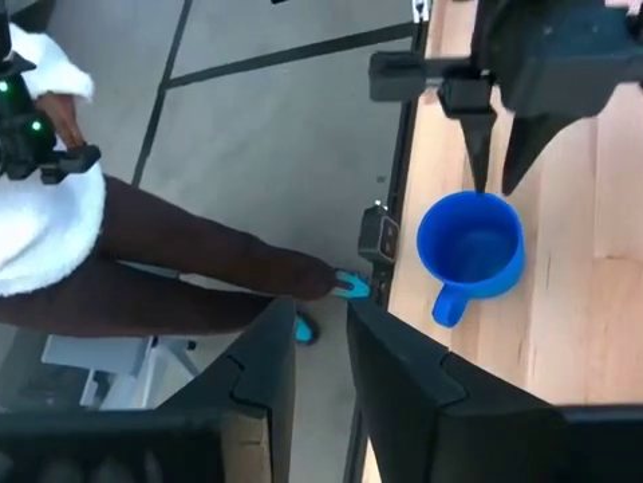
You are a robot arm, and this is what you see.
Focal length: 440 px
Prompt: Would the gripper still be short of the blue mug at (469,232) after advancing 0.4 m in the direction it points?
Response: no

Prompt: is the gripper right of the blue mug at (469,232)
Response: no

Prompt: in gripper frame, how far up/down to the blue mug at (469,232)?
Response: down by 0.087 m

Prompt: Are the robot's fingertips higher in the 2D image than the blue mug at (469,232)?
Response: no

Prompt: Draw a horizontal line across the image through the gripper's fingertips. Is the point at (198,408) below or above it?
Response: below

